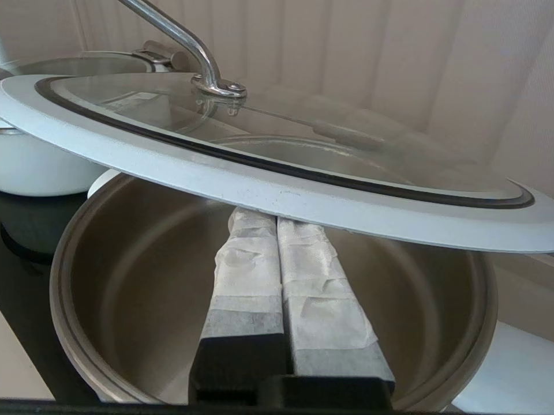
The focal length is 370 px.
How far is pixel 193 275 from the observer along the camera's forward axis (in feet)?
1.257

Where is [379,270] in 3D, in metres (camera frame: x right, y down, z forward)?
(0.096, 0.060, 0.362)

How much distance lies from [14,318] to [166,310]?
0.159 m

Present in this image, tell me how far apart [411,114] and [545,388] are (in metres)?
0.310

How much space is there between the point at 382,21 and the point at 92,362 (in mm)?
433

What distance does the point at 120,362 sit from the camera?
0.887ft

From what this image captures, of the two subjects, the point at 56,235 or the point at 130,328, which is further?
the point at 56,235

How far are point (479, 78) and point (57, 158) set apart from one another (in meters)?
0.496

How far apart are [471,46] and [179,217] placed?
0.344 metres

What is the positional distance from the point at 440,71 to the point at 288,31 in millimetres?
210

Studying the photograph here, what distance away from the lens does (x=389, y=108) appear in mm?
465

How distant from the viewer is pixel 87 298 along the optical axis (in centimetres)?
27.2

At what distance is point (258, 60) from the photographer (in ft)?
1.868

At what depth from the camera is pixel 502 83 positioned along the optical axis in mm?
380

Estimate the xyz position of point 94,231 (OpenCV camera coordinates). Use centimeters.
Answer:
(-15.8, 2.1, 30.9)

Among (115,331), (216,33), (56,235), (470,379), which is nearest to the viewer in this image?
(470,379)

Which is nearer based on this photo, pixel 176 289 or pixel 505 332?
pixel 505 332

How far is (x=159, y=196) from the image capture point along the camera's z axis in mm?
377

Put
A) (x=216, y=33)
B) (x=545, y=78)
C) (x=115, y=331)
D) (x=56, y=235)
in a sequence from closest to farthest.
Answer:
1. (x=115, y=331)
2. (x=545, y=78)
3. (x=56, y=235)
4. (x=216, y=33)

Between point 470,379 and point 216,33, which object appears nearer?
point 470,379

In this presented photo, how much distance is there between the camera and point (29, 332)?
1.101 feet

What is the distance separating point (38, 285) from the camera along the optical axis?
15.03 inches

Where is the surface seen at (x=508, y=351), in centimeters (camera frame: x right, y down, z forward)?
(14.1, 8.9, 24.0)
